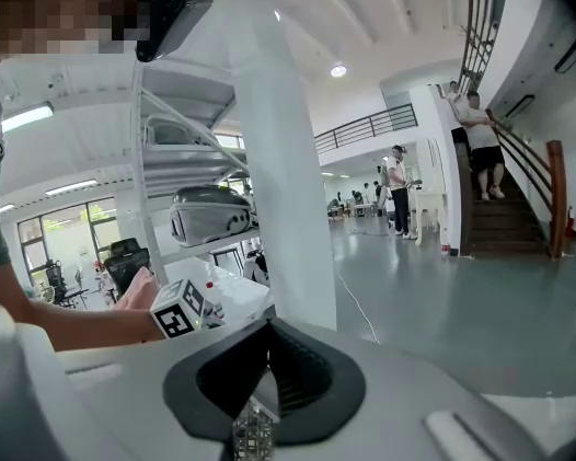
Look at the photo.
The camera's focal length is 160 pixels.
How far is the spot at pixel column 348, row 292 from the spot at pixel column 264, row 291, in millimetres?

about 810 mm

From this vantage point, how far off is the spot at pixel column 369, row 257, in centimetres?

about 211.8 cm

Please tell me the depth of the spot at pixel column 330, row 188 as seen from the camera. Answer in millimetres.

about 7350 mm

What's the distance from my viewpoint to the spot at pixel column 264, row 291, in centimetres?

about 104.8 cm

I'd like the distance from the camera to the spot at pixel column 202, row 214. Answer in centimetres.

about 65.2 cm

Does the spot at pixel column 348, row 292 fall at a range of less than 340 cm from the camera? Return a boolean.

true

